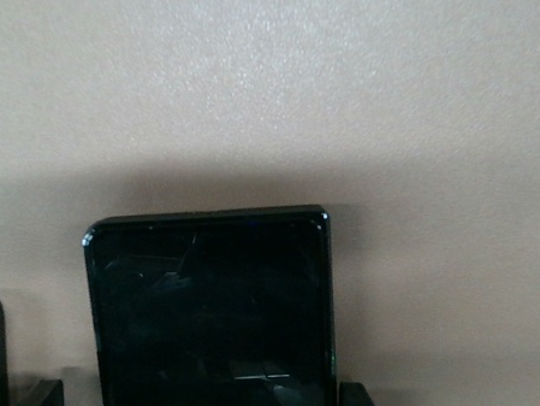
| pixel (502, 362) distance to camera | 0.151 m. |
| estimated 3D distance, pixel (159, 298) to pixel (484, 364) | 0.104 m. |
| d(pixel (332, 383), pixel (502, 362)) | 0.057 m. |
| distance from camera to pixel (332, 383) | 0.135 m. |
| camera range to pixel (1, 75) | 0.131 m. |
